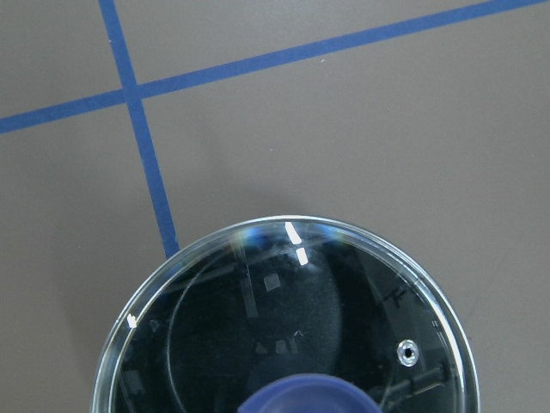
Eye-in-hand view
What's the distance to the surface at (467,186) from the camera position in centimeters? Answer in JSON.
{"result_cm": 28.0}

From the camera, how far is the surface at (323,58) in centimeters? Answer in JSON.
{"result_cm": 27.8}

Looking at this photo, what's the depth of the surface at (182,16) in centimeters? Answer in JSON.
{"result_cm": 27.3}

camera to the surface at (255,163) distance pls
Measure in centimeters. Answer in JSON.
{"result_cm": 27.1}

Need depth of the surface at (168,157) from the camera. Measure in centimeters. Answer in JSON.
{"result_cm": 26.8}

